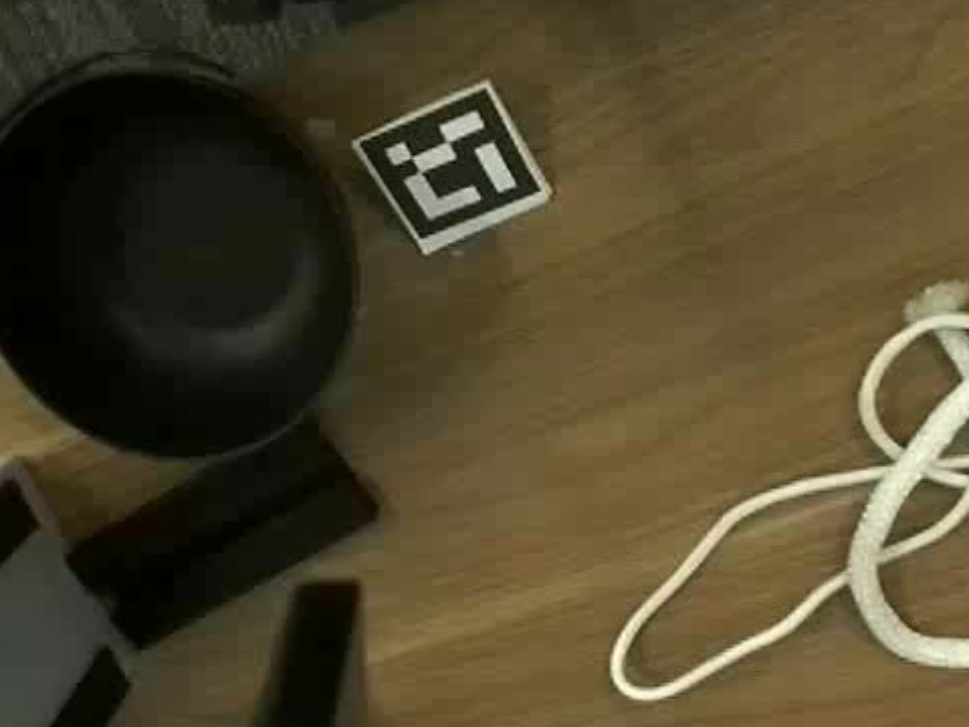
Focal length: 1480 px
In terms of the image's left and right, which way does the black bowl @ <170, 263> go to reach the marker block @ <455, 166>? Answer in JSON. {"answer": "right"}
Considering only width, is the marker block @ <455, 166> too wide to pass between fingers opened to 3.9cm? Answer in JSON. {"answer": true}
